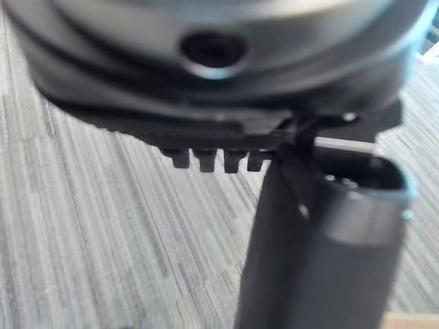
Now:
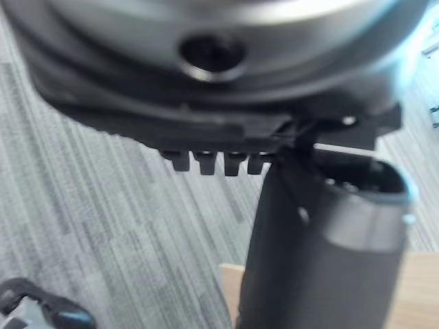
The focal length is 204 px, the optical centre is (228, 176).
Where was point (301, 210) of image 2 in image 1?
on the gripper
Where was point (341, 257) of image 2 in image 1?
moved
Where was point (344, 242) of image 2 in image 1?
moved
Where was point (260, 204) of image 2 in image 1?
on the gripper
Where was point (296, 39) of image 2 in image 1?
moved
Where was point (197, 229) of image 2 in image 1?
hidden
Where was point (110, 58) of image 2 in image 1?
on the gripper
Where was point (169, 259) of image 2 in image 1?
hidden
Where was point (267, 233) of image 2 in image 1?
on the gripper
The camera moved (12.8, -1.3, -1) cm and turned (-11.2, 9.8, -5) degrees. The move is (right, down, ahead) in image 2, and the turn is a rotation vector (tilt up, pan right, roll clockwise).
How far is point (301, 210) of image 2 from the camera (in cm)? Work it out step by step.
Match in image 1: it moves with the camera, so can't triangulate
Estimated depth: about 5.0 cm
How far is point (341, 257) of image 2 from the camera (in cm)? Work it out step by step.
Match in image 1: it moved, so can't triangulate
Estimated depth: about 4.4 cm
